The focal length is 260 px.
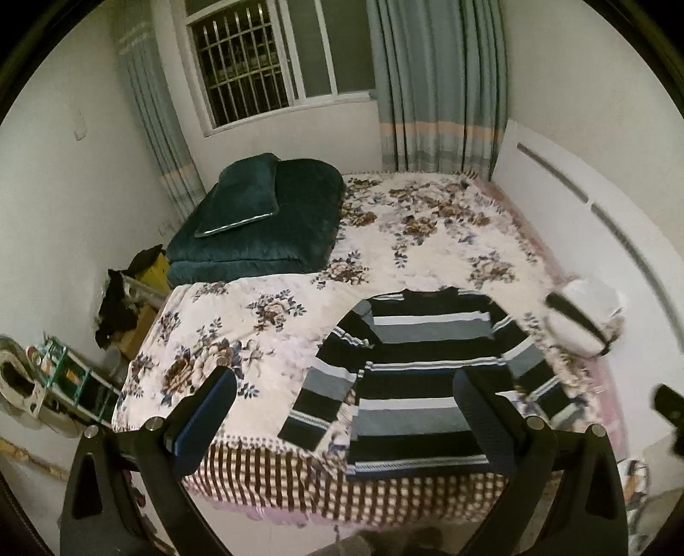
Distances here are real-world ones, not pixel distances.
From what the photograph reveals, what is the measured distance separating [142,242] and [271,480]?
2.025 metres

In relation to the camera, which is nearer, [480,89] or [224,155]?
[480,89]

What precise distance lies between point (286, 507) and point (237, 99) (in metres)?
2.447

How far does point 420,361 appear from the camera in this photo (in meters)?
0.728

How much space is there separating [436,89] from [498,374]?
1665mm

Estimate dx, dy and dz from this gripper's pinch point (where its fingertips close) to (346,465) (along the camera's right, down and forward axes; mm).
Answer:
(-6, 407, 413)

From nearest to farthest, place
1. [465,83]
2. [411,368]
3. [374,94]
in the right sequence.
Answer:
[411,368], [465,83], [374,94]

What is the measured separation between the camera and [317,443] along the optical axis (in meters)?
0.589

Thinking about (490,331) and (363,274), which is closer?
(490,331)

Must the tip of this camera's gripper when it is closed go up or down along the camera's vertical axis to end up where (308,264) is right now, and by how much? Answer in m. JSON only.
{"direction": "up", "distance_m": 0.131}

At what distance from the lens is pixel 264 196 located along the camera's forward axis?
1.100 meters

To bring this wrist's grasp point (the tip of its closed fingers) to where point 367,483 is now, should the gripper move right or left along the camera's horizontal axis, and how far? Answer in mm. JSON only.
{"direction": "right", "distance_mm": 46}

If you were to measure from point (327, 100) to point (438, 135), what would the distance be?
0.821 meters

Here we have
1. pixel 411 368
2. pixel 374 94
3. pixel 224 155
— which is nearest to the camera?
pixel 411 368

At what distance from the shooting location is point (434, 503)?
1.452ft

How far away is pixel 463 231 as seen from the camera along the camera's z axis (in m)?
1.103

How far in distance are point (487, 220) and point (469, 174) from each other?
0.585 meters

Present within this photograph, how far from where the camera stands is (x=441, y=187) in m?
1.400

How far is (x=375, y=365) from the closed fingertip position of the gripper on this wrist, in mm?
641

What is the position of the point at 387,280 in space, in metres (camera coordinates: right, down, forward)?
(0.144, -0.030, 0.970)

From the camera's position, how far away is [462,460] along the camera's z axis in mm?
509

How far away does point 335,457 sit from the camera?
1.844 ft

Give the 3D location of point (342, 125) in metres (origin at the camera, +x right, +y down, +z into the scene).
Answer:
(-0.046, -1.157, 1.581)

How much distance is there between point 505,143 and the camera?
1325mm

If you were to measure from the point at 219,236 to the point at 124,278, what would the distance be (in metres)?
0.914

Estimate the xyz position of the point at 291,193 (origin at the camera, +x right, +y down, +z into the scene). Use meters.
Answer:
(-0.271, -0.454, 1.162)

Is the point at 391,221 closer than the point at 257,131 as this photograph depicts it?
Yes
